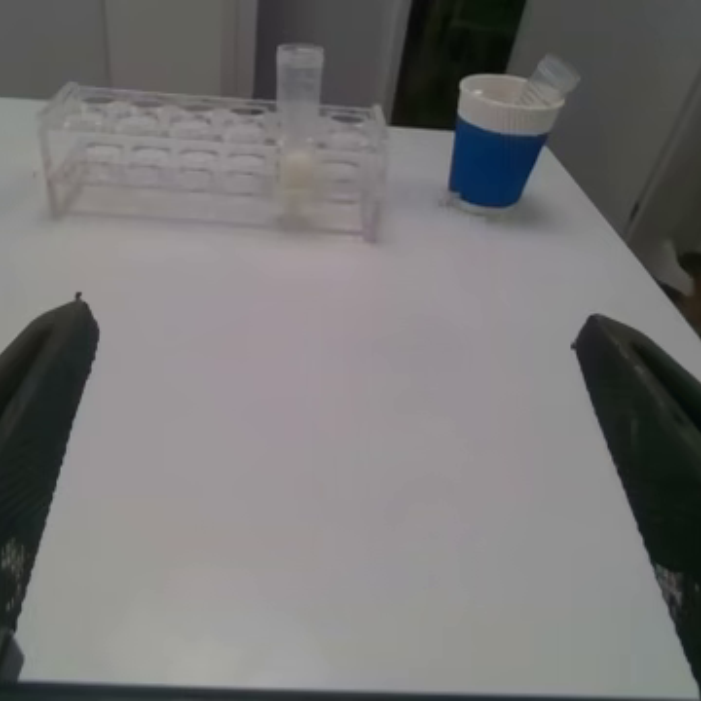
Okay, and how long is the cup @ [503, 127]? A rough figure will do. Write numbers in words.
Four inches
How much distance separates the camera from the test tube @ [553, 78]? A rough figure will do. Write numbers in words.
Eighteen inches
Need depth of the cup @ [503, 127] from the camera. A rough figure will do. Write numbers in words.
Eighteen inches
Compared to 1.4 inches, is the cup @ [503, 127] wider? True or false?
True
